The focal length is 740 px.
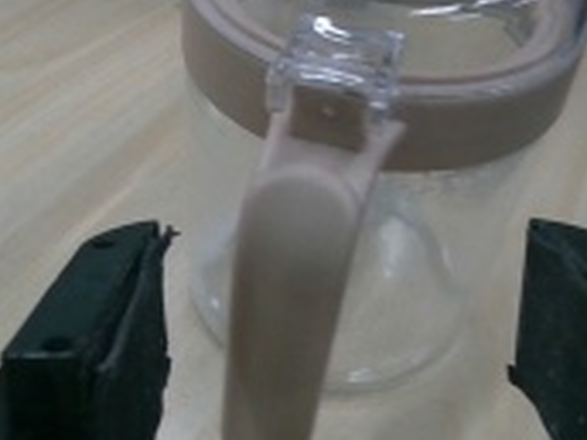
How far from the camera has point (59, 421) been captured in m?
0.070

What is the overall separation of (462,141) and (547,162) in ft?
0.487

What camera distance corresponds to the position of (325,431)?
0.587ft

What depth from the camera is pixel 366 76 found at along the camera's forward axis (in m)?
0.108

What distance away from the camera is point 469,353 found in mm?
200

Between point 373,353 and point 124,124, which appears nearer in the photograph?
point 373,353

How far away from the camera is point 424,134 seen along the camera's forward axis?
12.5cm

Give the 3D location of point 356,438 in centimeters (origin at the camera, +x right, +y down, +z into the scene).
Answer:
(1.5, 5.3, 17.8)

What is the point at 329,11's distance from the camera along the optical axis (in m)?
0.119

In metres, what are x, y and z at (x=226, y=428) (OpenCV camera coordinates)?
(-0.013, 0.040, 0.140)

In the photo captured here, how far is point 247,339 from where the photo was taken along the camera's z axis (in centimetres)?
12.0

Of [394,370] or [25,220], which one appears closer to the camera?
[394,370]

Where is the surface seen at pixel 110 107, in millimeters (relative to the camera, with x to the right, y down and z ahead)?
(-65, -40, 263)

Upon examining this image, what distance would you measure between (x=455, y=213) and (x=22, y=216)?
0.134 meters

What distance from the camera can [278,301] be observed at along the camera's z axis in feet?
0.370

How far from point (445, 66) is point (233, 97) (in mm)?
37

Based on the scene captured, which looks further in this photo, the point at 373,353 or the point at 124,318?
the point at 373,353

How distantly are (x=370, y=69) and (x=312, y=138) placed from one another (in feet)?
0.043

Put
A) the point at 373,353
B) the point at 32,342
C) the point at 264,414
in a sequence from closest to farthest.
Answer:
the point at 32,342, the point at 264,414, the point at 373,353

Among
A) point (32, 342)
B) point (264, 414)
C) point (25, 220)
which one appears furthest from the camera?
point (25, 220)

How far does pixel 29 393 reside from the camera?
69 mm

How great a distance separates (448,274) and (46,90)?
0.171m

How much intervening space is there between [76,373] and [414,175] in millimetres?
80
